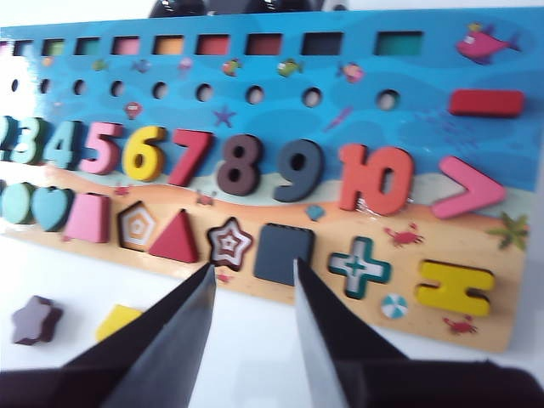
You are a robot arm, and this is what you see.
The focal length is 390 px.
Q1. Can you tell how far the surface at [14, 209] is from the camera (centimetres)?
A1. 31.8

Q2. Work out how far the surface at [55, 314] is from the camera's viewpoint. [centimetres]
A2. 28.6

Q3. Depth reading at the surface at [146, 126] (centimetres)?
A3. 28.7

